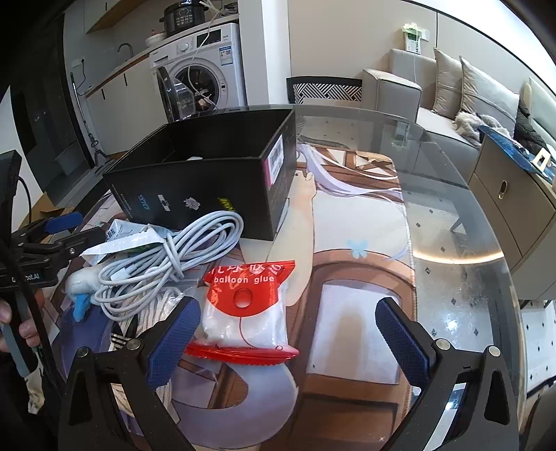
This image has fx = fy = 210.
> Looking at this photo, what's the depth of the point at (425, 202)?
0.200 metres
> Looking at this photo, what's the depth of the balloon-glue packet at (248, 305)?
0.112 metres
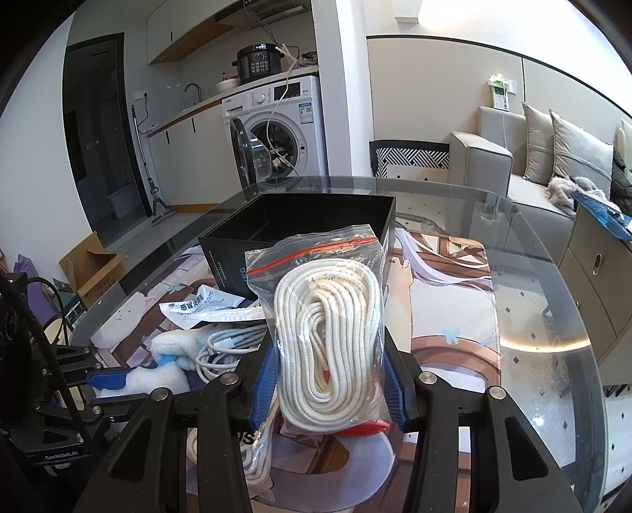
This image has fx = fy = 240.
> Looking at this photo, what's the depth of the open black cardboard box at (300, 221)?
0.300 metres
> Looking at this photo, what's the depth of the point at (227, 343)?
0.158 metres
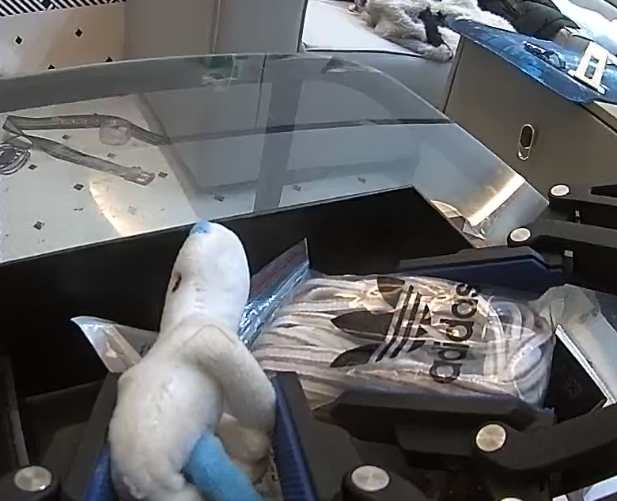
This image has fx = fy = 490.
> Looking at this photo, what's the depth of the bag at (412, 337)?
0.136 metres
> Looking at this photo, what's the depth of the black open box at (64, 274)?
0.132 metres
